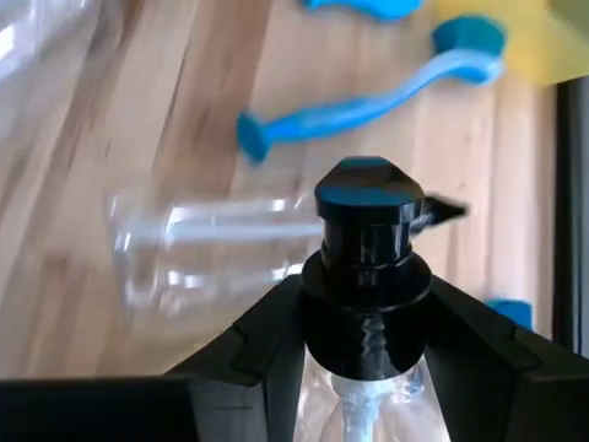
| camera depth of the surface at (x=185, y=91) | 23.6 cm |
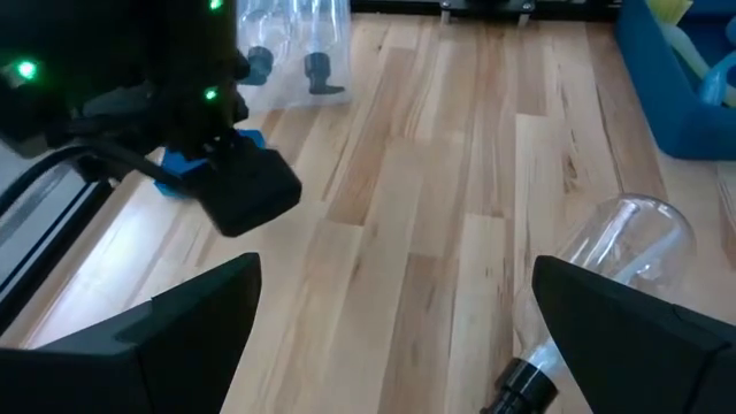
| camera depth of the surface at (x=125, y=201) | 38.5 cm |
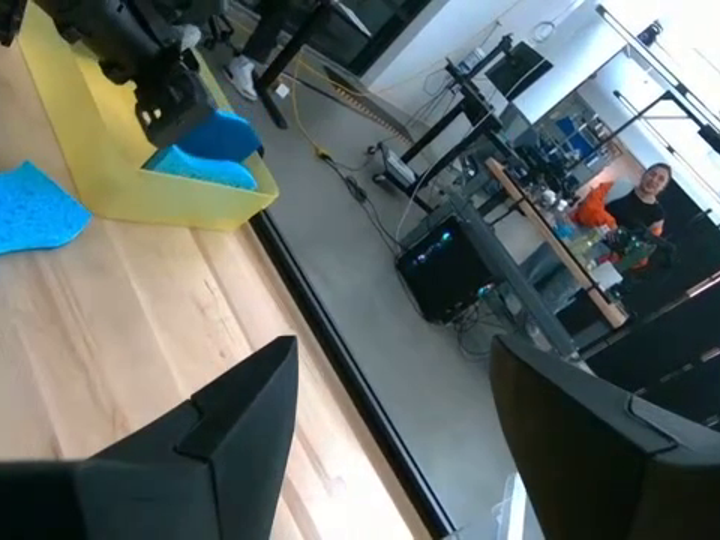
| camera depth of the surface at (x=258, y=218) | 56.5 cm |
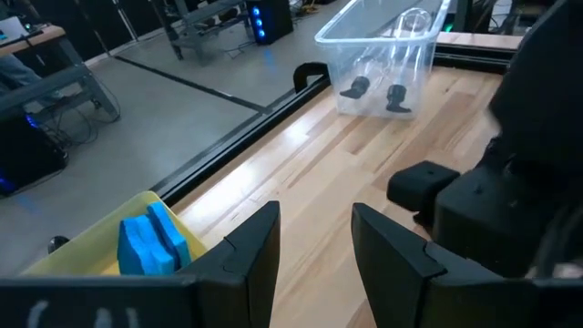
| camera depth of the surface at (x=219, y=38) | 387.8 cm |
